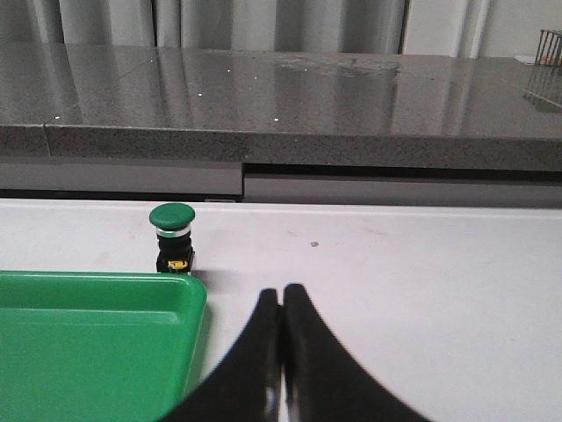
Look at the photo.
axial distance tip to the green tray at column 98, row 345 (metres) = 0.180
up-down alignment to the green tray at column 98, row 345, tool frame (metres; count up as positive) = -0.154
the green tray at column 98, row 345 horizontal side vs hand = left
